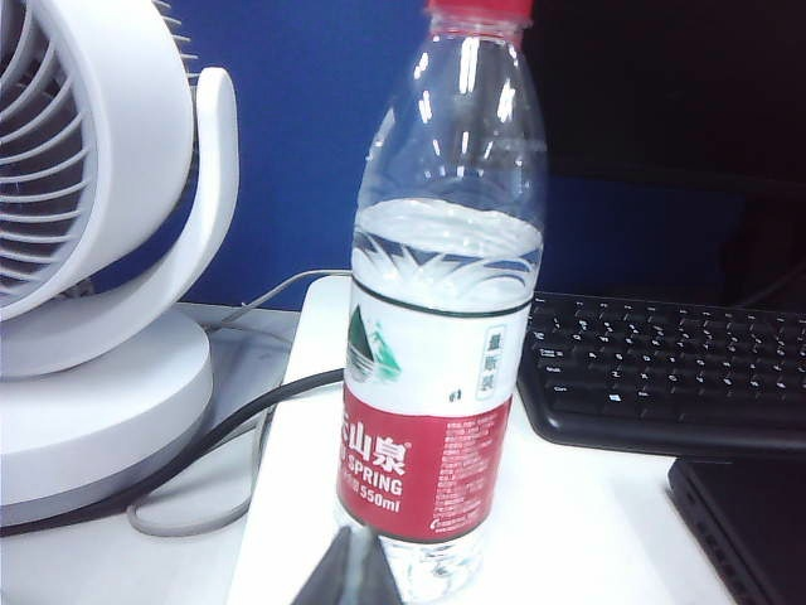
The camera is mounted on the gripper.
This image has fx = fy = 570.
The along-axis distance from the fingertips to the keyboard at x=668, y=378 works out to 23.0 centimeters.
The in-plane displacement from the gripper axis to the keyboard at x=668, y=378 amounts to 16.7 centimeters right and 13.7 centimeters down.
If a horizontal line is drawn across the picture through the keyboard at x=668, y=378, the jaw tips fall below it.
